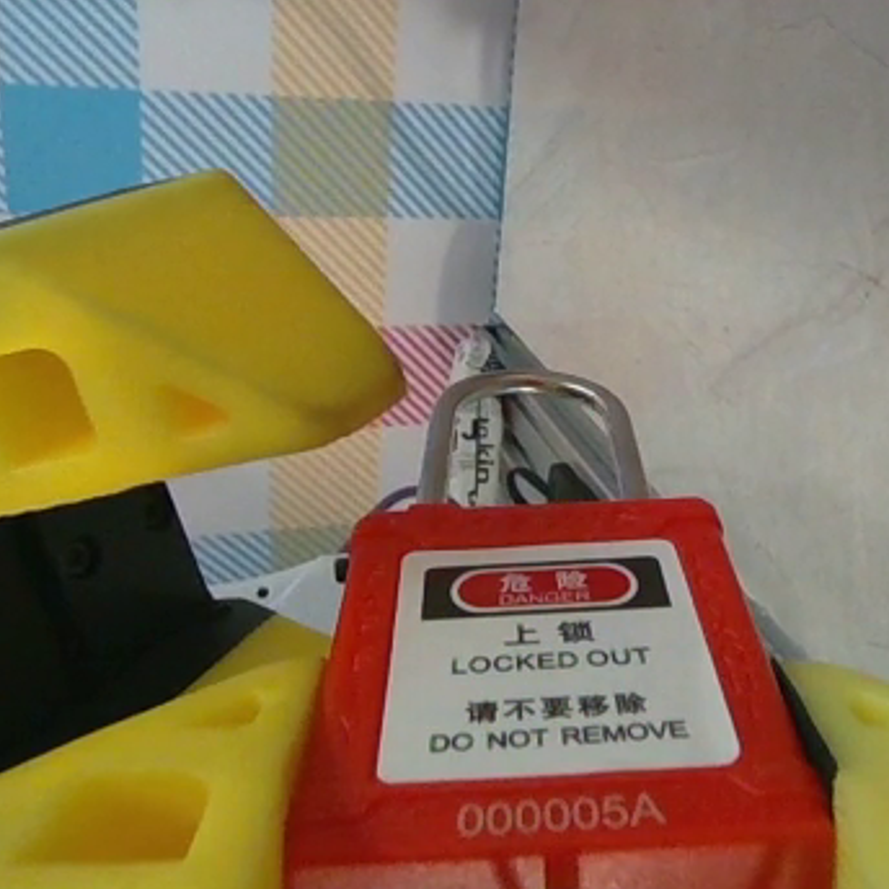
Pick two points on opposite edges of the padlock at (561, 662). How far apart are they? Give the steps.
Actual size: about 3.7 cm
Edges: (329, 662), (771, 662)
Apparent size = 771 - 329 = 442 px
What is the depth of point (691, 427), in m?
0.474
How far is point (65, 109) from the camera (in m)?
0.674
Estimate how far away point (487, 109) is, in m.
0.766
